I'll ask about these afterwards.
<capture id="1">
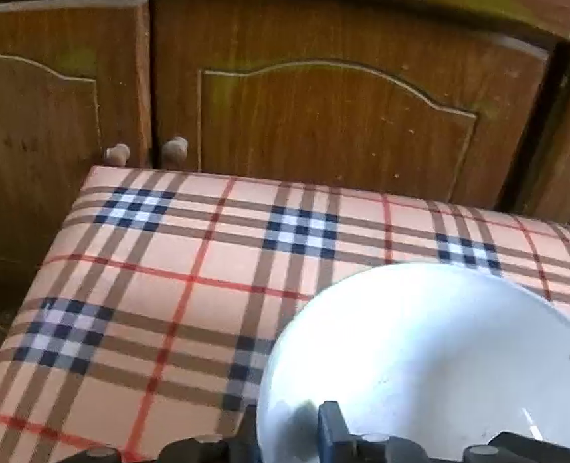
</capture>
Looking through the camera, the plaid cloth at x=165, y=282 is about 24.8 centimetres away.
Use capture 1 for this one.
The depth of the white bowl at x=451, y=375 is 17.9 centimetres.
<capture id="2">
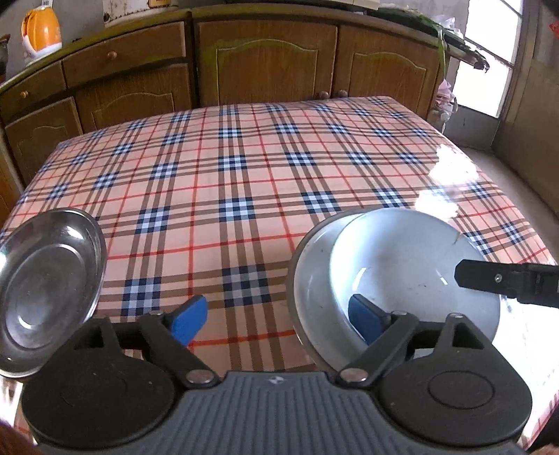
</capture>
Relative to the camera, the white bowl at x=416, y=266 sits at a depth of 18.3 centimetres.
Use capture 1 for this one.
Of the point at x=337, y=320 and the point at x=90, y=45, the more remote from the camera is the point at x=90, y=45.
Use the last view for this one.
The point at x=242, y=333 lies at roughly 20.2 centimetres from the camera.
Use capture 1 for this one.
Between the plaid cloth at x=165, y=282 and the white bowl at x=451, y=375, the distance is 14.7 centimetres.
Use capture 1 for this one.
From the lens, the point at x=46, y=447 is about 16.9 centimetres away.
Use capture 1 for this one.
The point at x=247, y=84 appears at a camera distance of 46.6 centimetres.
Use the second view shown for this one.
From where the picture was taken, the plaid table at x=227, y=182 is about 33.4 centimetres away.
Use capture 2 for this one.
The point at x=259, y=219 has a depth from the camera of 28.8 centimetres.
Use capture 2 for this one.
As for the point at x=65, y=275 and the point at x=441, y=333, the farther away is the point at x=65, y=275.
